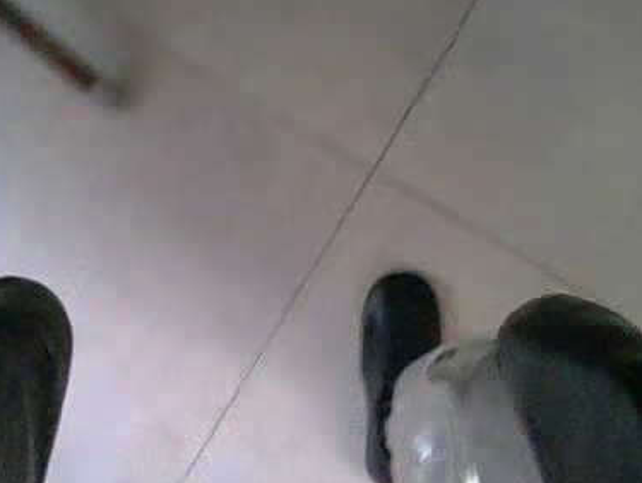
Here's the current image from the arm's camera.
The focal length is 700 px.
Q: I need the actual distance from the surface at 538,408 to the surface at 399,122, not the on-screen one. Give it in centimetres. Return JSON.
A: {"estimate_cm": 59.0}
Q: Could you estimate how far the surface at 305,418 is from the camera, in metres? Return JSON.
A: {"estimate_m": 0.646}
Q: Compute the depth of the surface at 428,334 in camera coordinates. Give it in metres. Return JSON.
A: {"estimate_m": 0.613}
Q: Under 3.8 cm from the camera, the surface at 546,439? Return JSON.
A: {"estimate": false}
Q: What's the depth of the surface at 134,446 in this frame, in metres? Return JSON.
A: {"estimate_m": 0.647}
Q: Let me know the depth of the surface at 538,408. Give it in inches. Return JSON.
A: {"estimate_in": 3.6}
